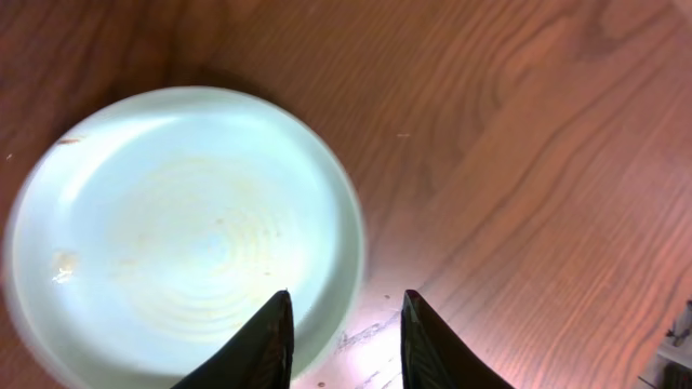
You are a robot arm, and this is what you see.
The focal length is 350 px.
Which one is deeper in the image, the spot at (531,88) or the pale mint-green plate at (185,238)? The spot at (531,88)
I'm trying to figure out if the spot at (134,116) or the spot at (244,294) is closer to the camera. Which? The spot at (134,116)
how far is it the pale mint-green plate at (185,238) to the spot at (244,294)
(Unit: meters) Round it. 0.05 m
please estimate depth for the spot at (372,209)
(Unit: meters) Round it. 0.25 m
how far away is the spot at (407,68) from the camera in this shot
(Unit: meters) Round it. 0.25 m
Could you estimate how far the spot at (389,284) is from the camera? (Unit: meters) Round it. 0.26 m
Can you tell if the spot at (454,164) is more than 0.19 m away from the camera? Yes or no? Yes
